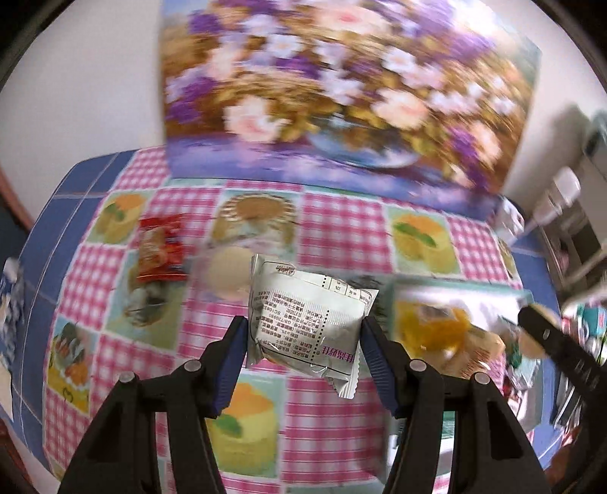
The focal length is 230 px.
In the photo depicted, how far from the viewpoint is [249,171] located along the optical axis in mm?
335

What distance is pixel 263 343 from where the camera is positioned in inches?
4.23

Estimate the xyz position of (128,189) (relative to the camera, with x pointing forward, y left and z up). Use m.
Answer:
(0.328, 0.322, 0.132)

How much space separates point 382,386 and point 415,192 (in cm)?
33.9

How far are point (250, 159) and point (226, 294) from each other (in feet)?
0.685

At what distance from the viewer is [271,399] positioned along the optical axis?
20.2 cm

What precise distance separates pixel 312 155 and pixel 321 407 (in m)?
0.318

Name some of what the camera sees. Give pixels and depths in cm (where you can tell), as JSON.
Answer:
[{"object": "red peanut packet", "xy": [161, 248], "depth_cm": 23.9}, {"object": "large flower painting", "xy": [342, 94], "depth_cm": 24.5}, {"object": "wrapped round bun", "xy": [228, 271], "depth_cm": 22.2}, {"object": "blue-white wrapper", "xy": [10, 300]}, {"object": "silver snack packet", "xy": [307, 319], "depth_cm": 11.3}]

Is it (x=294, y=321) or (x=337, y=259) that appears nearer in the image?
(x=294, y=321)

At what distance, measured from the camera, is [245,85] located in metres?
0.240

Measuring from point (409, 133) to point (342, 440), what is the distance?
0.390 metres

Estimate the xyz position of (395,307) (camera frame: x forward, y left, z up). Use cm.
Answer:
(22.9, -9.8, -4.9)

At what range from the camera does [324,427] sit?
0.189 metres

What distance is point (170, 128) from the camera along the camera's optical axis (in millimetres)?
278

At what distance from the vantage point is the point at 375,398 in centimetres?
20.7

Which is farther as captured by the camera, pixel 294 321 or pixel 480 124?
pixel 480 124

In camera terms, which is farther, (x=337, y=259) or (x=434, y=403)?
(x=337, y=259)

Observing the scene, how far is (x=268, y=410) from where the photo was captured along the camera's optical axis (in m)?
0.196
